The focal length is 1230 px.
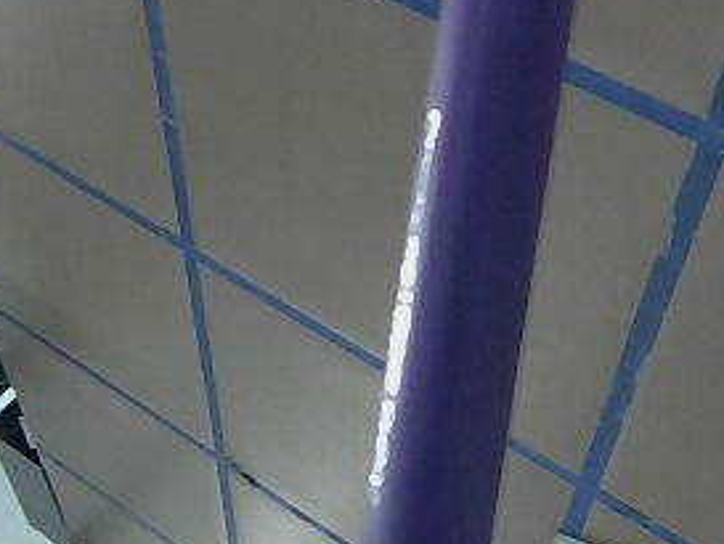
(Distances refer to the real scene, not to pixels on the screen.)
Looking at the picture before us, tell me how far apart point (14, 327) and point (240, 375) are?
27.0 centimetres

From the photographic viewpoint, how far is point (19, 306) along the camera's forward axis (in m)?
0.881

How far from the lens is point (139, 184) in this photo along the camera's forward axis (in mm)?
639

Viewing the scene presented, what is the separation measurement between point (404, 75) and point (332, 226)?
116mm

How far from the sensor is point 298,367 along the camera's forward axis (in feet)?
2.211

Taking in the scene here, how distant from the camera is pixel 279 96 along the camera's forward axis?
0.511 metres

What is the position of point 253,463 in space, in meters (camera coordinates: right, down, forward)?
(-0.072, 0.127, 0.813)

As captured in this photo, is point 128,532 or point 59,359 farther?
point 128,532

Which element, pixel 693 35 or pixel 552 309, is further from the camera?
pixel 552 309

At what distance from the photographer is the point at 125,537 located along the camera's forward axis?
1139 mm

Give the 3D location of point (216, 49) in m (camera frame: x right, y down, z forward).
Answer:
(-0.061, -0.094, 0.514)

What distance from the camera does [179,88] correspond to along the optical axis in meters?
0.553

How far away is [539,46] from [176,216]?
51.1cm

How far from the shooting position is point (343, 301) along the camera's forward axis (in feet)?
1.953

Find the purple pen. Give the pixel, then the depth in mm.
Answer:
[473, 234], 143 mm

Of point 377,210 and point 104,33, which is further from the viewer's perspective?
point 104,33

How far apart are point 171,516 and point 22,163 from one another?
1.311ft

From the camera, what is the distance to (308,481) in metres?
0.778
